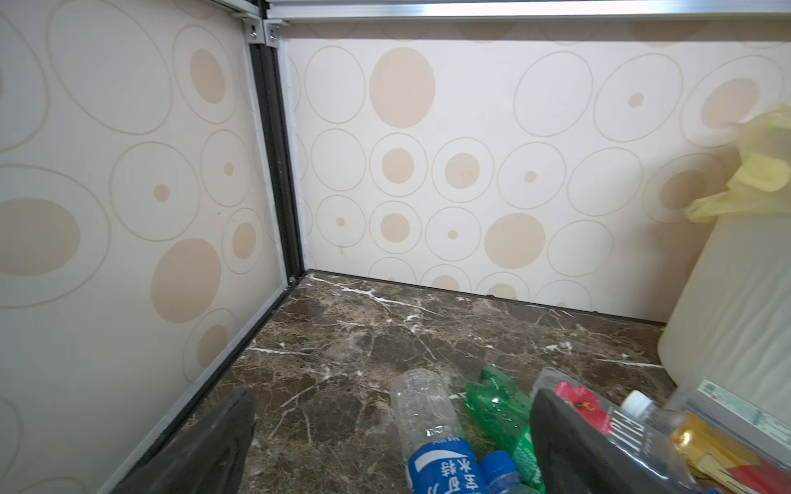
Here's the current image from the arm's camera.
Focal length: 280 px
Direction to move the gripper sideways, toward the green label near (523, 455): right.
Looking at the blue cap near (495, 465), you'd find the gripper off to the left in this shot.
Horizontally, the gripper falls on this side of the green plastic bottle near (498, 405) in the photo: left
